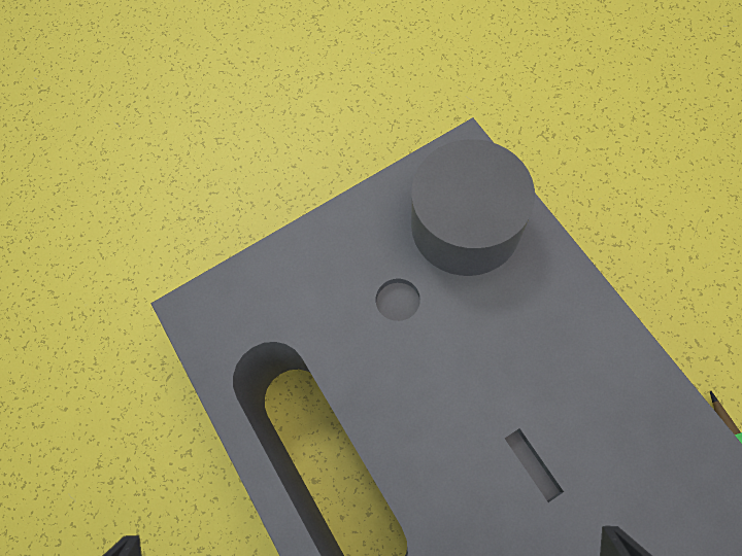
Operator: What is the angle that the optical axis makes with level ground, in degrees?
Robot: 70
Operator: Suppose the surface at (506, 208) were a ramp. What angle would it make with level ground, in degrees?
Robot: 0
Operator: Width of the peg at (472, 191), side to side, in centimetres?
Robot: 5
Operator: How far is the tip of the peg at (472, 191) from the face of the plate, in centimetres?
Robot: 3
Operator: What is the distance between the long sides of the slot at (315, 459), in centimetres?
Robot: 3
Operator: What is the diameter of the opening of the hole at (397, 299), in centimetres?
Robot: 2
